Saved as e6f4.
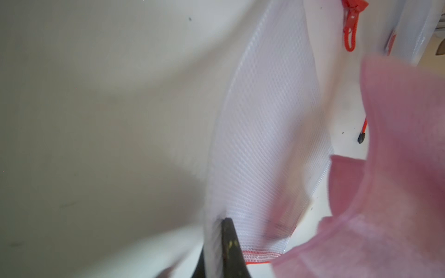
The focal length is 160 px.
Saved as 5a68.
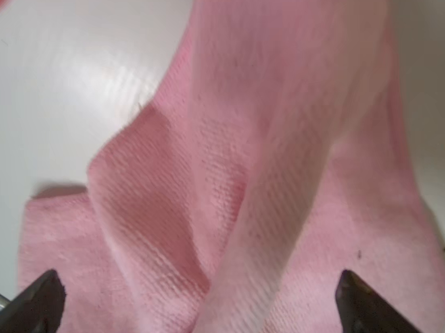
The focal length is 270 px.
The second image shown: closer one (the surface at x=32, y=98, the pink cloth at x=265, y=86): the pink cloth at x=265, y=86
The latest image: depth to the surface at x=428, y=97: 11 centimeters
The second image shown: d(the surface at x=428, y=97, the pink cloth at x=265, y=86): 6 centimeters
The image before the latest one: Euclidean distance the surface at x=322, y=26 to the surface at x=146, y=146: 14 centimeters
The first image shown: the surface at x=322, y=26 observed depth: 11 centimeters
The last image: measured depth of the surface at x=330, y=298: 15 centimeters
